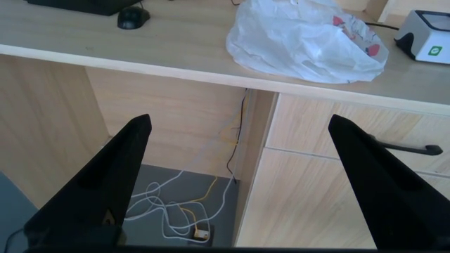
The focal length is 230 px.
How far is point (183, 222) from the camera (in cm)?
116.7
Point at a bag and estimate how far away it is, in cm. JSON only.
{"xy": [297, 39], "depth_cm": 29.3}
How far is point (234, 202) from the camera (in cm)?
123.4
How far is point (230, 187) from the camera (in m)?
1.29
